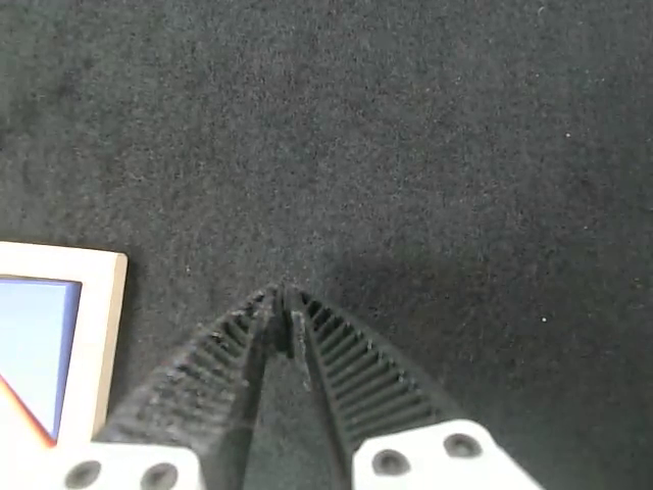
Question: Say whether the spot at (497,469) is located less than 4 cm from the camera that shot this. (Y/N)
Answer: N

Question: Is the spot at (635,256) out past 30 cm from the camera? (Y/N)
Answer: N

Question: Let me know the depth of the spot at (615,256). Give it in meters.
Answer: About 0.154 m

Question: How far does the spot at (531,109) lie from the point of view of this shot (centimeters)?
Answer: About 16.1 cm

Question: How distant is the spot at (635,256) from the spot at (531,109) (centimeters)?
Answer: About 6.0 cm

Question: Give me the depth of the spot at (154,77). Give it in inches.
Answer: About 6.5 in

